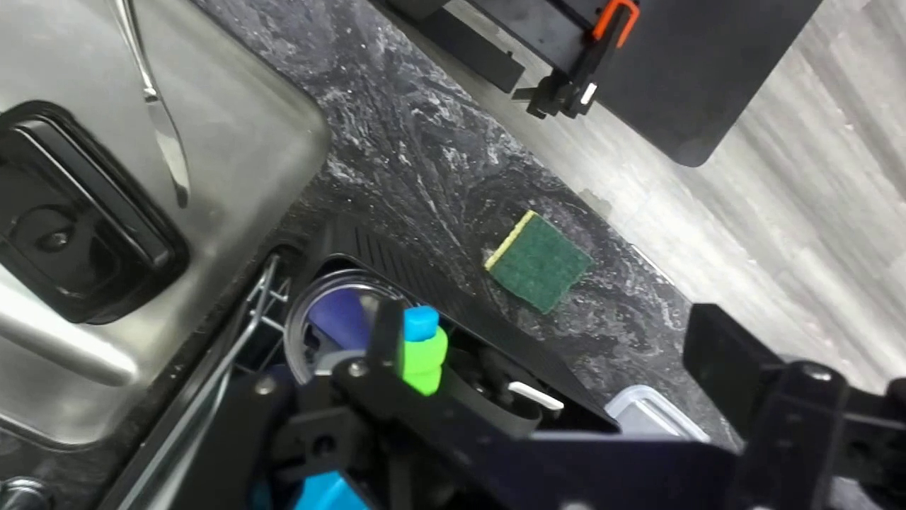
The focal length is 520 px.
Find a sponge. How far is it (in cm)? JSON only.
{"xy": [539, 262], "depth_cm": 49.0}
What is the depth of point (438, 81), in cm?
43.6
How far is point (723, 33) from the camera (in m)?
0.506
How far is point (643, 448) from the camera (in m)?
0.094
